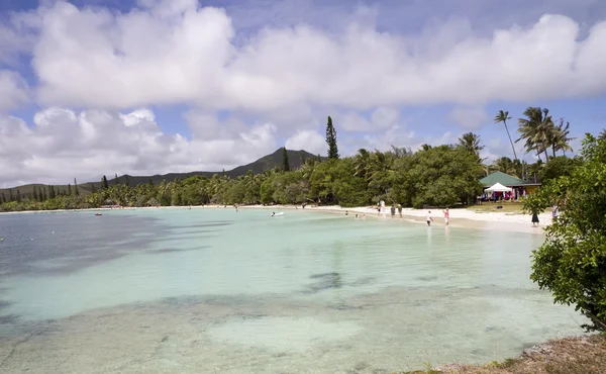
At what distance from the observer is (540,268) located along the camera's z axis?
6262 mm

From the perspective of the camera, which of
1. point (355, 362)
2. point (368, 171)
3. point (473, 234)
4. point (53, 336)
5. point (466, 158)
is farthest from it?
point (368, 171)

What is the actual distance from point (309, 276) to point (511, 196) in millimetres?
48661

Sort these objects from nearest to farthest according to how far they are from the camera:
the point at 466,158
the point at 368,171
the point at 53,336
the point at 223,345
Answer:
the point at 223,345 < the point at 53,336 < the point at 466,158 < the point at 368,171

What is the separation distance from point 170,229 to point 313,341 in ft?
141

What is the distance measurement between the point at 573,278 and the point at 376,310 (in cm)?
590

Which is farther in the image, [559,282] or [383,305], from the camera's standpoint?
[383,305]

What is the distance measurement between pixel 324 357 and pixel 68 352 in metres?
5.90

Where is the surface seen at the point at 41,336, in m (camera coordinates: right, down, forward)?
(-6.82, 3.89, 10.76)

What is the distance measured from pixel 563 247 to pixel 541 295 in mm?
6174

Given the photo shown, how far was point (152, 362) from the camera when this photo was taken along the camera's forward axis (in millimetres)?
8289

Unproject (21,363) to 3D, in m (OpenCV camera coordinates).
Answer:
(-6.04, 3.79, 8.85)

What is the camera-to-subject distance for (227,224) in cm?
5150

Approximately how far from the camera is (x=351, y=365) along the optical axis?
7.51 m

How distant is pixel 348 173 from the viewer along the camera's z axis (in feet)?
222

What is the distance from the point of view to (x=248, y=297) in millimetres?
13422

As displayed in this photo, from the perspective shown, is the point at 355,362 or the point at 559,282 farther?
the point at 355,362

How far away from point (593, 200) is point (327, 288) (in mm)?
9533

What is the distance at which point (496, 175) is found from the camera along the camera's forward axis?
181 ft

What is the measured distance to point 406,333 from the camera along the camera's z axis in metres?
9.04

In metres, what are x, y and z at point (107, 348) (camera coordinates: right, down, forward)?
(-4.43, 3.66, 9.35)

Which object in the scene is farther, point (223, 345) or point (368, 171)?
point (368, 171)

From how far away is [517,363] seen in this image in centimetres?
565
